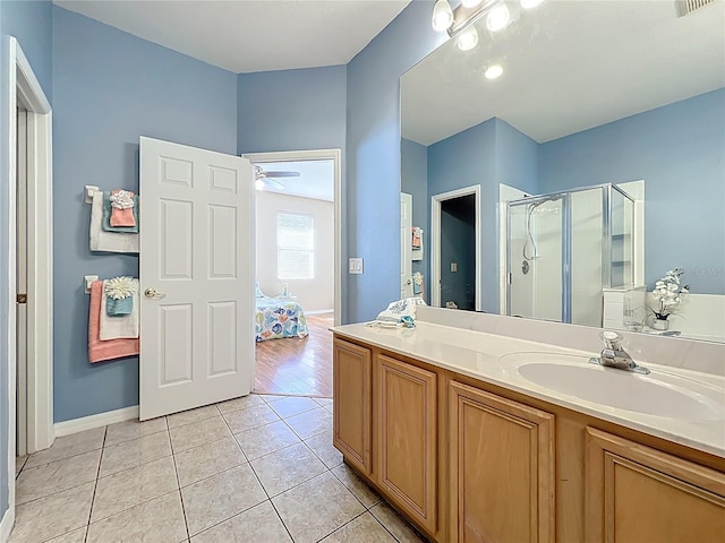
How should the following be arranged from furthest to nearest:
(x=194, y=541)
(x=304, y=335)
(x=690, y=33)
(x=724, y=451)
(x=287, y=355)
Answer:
(x=304, y=335), (x=287, y=355), (x=194, y=541), (x=690, y=33), (x=724, y=451)

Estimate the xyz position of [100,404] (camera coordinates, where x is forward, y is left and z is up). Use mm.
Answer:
(2160, 1798, -912)

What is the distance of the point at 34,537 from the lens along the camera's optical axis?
124 centimetres

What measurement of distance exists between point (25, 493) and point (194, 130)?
2427 mm

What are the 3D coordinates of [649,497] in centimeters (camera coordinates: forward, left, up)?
(65, -59, -47)

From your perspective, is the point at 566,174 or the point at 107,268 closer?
the point at 566,174

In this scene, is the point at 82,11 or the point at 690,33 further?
the point at 82,11

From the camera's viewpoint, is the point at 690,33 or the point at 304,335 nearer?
the point at 690,33

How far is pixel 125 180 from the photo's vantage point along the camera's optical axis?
224 cm

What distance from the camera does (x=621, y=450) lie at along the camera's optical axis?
685 millimetres

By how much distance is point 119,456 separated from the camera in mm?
1798

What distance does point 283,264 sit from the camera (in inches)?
266

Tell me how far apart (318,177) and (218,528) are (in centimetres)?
495

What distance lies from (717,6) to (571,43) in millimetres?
394

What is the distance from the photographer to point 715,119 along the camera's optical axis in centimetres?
95

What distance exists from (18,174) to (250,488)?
2.19 metres

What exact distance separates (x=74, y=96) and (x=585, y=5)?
2.88 meters

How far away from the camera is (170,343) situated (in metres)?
2.31

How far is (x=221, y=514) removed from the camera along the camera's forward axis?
136cm

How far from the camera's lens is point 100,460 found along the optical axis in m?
1.75

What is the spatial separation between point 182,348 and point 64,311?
74 centimetres

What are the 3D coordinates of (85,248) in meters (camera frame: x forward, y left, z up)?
(2.09, 1.84, 0.15)

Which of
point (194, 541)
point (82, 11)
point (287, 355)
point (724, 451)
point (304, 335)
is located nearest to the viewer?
point (724, 451)
